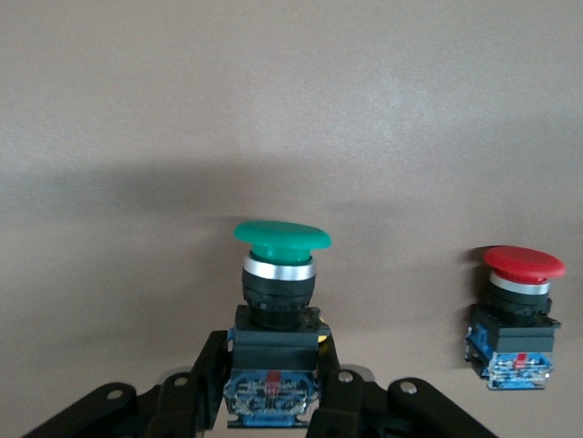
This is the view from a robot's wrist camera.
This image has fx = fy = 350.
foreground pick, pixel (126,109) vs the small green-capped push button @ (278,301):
The small green-capped push button @ (278,301).
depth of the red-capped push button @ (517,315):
0.191 m.
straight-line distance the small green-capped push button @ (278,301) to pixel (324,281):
0.083 m.
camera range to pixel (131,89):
0.185 m.
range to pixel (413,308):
0.215 m.
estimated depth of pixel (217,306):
0.209 m.
